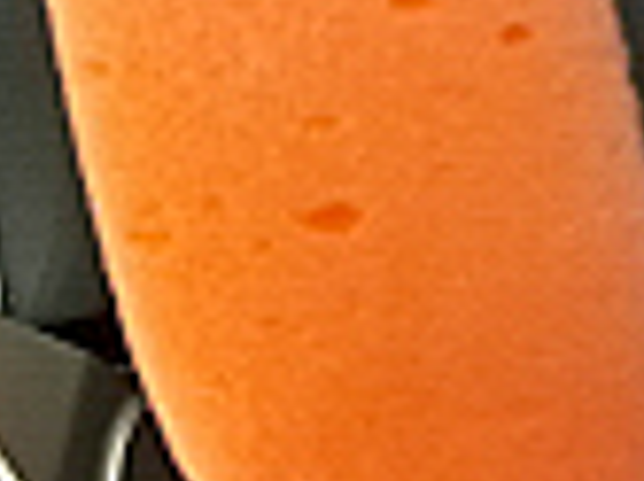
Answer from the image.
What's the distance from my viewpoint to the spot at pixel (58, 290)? ~0.421 m
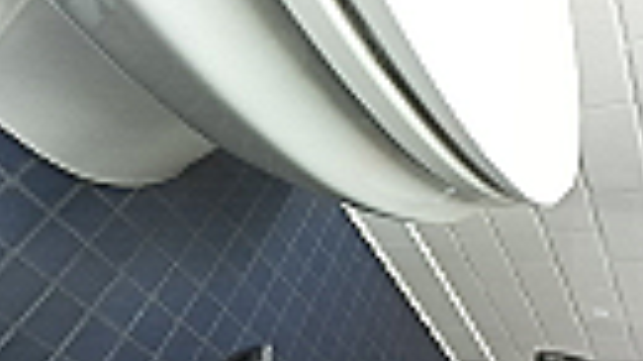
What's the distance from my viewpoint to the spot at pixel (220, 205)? ~0.652 m
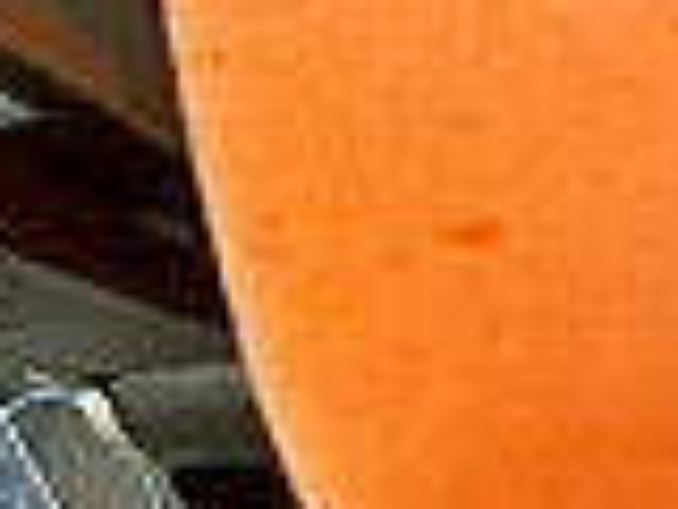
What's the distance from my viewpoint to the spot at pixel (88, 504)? ~0.468 m
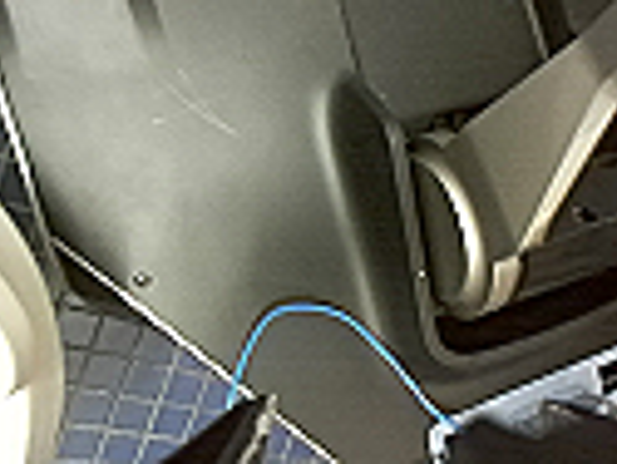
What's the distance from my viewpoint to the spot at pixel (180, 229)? ~0.297 m
